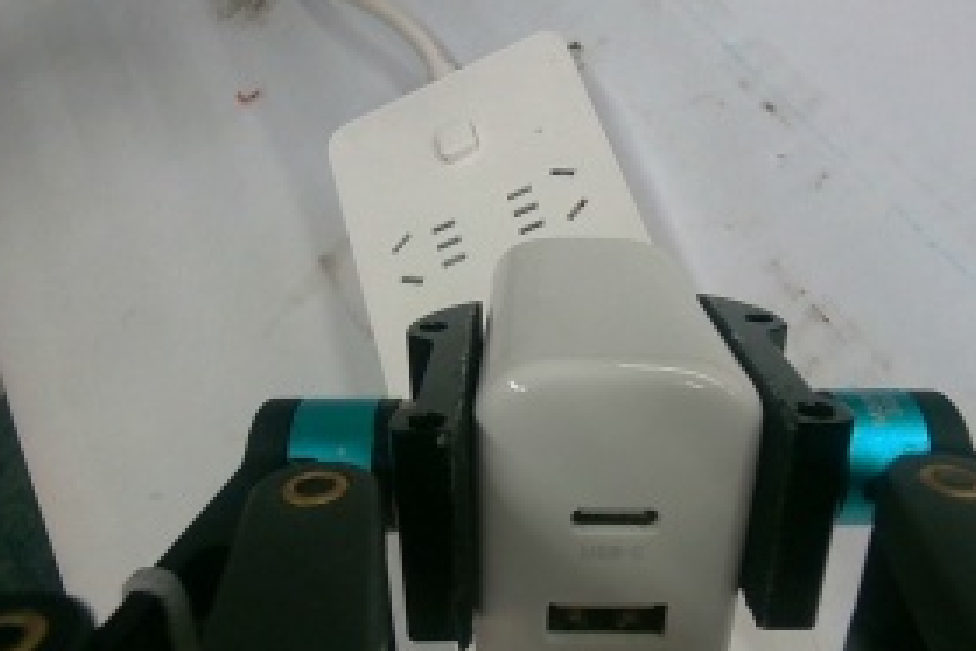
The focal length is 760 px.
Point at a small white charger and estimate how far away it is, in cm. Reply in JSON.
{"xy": [617, 404], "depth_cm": 8.3}
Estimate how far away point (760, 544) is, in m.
0.09
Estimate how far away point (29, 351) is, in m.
0.31
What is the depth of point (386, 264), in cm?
23.6
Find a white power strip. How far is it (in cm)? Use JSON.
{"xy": [474, 169], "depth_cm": 23.6}
